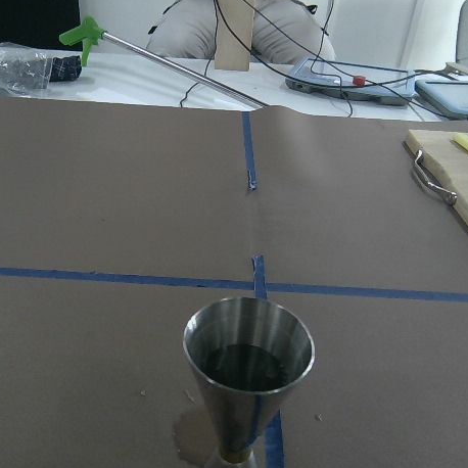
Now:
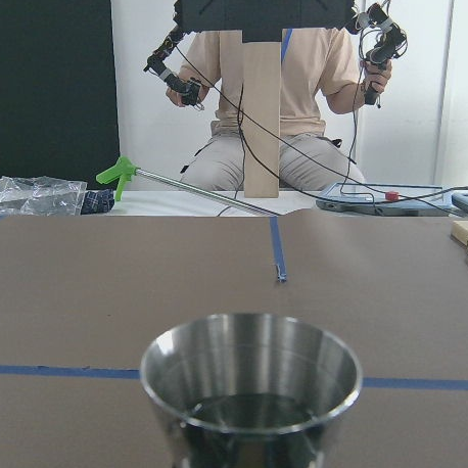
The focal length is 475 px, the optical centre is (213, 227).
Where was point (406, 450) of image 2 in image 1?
[338, 344]
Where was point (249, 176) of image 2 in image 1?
[221, 45]
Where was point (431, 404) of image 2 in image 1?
[361, 308]
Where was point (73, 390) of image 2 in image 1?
[85, 293]
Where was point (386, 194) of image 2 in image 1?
[354, 78]
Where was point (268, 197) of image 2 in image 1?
[238, 70]
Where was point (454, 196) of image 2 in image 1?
[417, 83]
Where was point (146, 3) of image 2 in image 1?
out of view
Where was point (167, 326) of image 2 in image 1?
[155, 233]
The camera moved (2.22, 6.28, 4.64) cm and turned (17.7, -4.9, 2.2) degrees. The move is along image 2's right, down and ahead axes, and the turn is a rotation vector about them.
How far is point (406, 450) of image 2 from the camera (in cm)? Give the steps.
Same point in image 1: (338, 344)
Lens distortion: small
With the camera's turn undone = (338, 344) rotated by (-17.7, 4.9, -2.2) degrees = (412, 518)
Parallax in y = 518 - 450 = 68 px
Pixels from centre = 518 - 227 = 291 px
Depth = (focal length × move down - pixels from centre × move ahead) / parallax = (475 × 6.28 - 291 × 4.64) / 68 = (2983 - 1350.24) / 68 = 1632.76 / 68 = 24.0 cm
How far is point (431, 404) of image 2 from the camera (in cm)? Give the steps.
Same point in image 1: (361, 308)
Lens distortion: small
With the camera's turn undone = (361, 308) rotated by (-17.7, 4.9, -2.2) degrees = (433, 471)
Parallax in y = 471 - 404 = 67 px
Pixels from centre = 471 - 227 = 244 px
Depth = (focal length × move down - pixels from centre × move ahead) / parallax = (475 × 6.28 - 244 × 4.64) / 67 = (2983 - 1132.16) / 67 = 1850.84 / 67 = 27.6 cm
